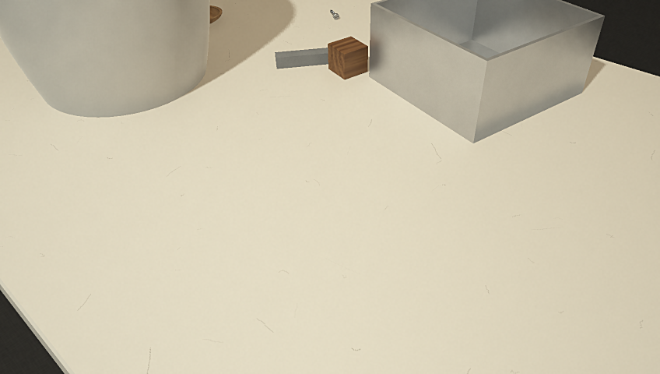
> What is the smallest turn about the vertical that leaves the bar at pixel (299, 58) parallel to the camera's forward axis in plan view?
Roughly 82°
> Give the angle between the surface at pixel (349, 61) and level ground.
Roughly 90°
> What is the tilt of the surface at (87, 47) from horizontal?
Roughly 82°
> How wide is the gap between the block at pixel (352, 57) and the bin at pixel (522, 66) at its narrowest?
Roughly 0.9 centimeters
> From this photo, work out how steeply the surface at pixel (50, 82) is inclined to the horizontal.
Roughly 78°
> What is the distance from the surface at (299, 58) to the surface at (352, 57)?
Roughly 6.4 centimeters
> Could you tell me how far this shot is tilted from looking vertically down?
Roughly 51°
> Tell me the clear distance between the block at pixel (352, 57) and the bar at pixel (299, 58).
Roughly 0.8 centimeters
